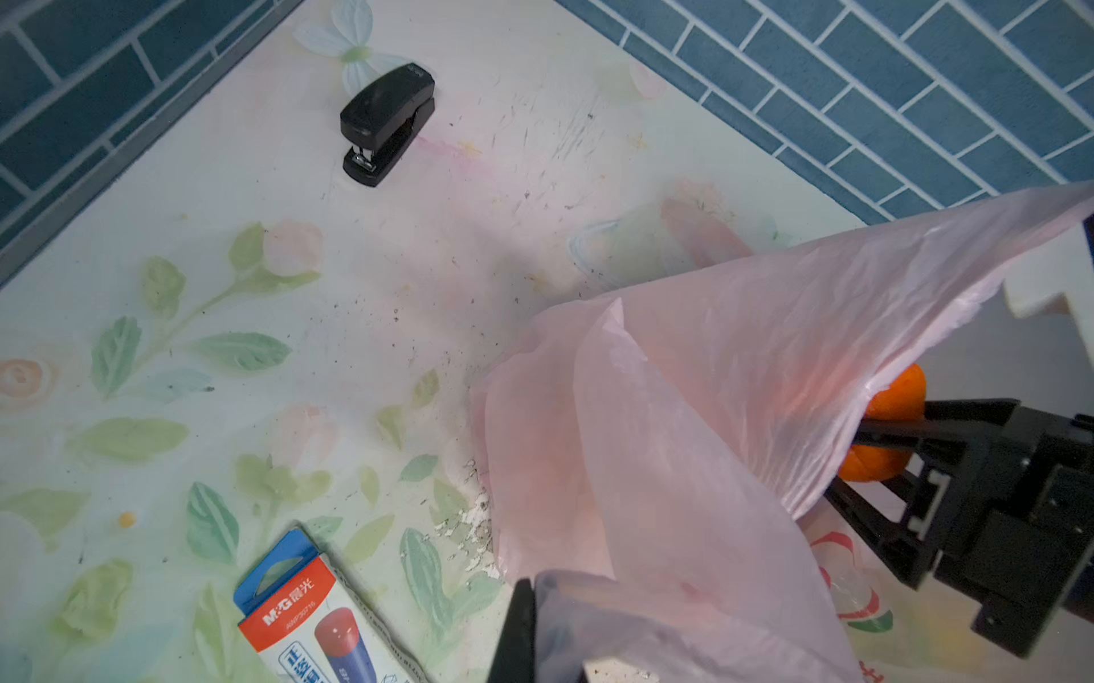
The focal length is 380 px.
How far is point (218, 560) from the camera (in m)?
0.227
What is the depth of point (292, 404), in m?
0.261
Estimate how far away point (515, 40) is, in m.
0.422
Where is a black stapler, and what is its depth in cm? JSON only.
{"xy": [389, 110], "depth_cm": 29.5}
